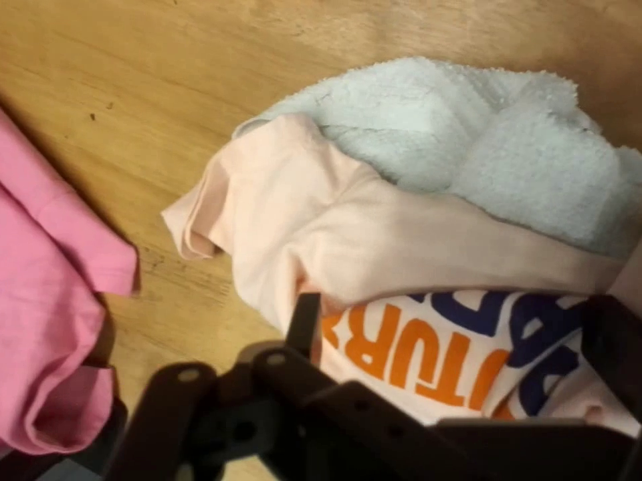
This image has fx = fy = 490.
Q: Determine whether the spot at pixel column 69, row 319 or the spot at pixel column 580, row 172 is closer to the camera. Reply in plain English.
A: Looks like the spot at pixel column 580, row 172.
Q: Based on this photo, what's the distance between the spot at pixel column 580, row 172 and the spot at pixel column 69, row 319? Reply in plain English.
A: Around 335 mm, point to point.
Q: For this image, determine the depth of the spot at pixel column 261, row 286. Reply in plain English.
A: It's 256 mm away.
